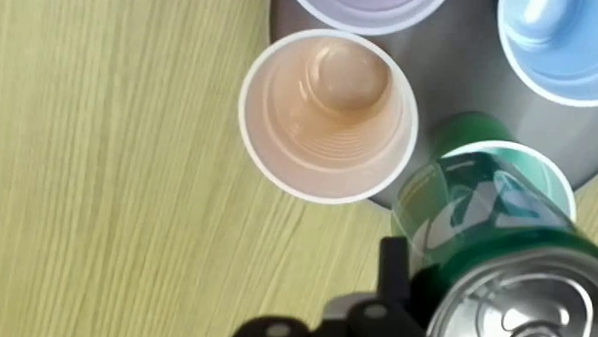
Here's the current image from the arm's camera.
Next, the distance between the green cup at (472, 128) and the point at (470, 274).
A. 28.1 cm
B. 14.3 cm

A

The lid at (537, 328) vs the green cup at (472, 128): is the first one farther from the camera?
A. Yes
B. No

B

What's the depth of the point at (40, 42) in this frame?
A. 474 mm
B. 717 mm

A

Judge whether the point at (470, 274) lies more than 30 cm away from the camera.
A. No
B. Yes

A

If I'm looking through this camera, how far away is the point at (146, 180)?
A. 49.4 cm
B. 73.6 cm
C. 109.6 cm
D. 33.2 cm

A

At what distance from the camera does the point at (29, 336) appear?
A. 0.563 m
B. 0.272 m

A

